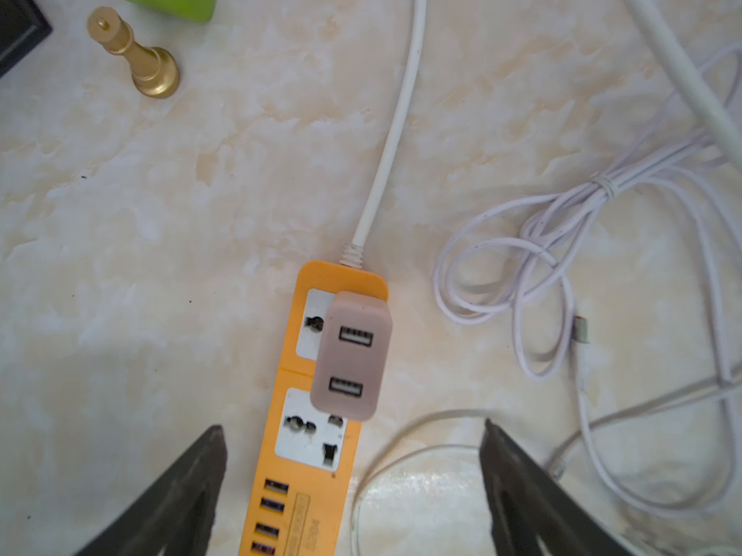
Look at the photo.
Would driving the gripper straight ahead miss the adapter at 359,319 by a margin greater than 0.34 inches?
Answer:
Yep
To get the gold pawn at 154,68 over to the adapter at 359,319, would it have to move closer to the camera or farther from the camera?
Answer:
Closer
Getting the gold pawn at 154,68 to the adapter at 359,319 means moving it which way on screen, right or left?
Answer:
Right
If the gold pawn at 154,68 stays put, which way does the orange power strip at 295,510 go to reach it, right or left?
Answer:
Left
With respect to the picture, does the adapter at 359,319 head down or up to reach the orange power strip at 295,510?
Answer:
Down
Starting at the orange power strip at 295,510 in the picture, would you move down or up to reach the gold pawn at 154,68?
Answer:
Up
